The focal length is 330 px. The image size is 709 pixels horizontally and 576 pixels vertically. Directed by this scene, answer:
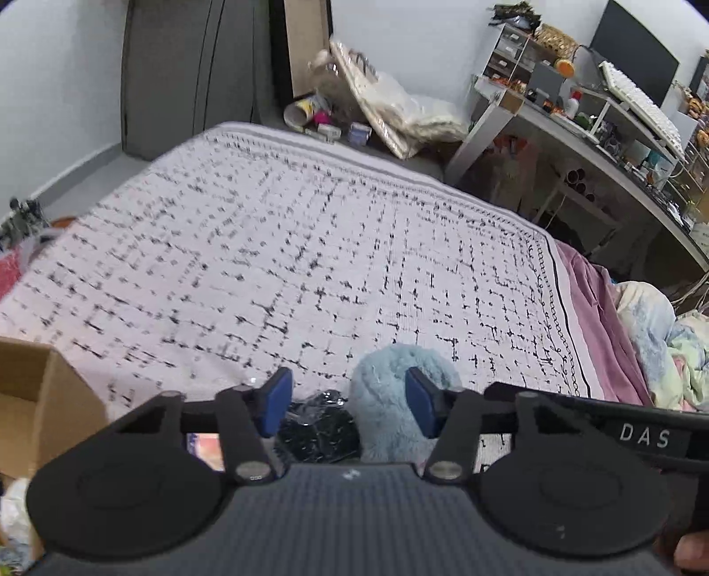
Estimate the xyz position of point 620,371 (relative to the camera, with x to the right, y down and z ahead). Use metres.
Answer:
(0.392, 0.111, 0.353)

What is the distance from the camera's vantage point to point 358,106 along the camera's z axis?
69.4 centimetres

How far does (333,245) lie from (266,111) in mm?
481

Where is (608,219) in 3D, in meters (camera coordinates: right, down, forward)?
(0.813, -0.241, 0.790)

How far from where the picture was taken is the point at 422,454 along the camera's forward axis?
18.3 centimetres

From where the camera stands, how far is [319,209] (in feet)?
1.422

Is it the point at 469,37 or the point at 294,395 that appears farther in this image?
the point at 469,37

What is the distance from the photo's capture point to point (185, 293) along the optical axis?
282mm

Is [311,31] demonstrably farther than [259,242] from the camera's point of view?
Yes

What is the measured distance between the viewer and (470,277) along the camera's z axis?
41.6 cm

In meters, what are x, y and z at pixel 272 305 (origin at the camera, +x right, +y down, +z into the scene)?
(-0.072, 0.010, 0.300)

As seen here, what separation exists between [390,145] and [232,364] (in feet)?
2.012

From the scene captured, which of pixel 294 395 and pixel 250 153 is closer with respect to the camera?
pixel 294 395

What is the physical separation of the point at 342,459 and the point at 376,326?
0.141 m

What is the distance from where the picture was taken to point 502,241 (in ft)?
1.616

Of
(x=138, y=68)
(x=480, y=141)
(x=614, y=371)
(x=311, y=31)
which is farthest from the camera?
(x=138, y=68)

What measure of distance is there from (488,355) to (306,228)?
0.840 ft

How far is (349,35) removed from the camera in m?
0.798

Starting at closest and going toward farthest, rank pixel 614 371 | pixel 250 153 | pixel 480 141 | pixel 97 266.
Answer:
pixel 97 266
pixel 614 371
pixel 250 153
pixel 480 141

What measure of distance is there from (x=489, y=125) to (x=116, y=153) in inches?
61.22

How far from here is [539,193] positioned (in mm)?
838

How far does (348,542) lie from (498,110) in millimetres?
657

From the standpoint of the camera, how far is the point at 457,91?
2.763 ft
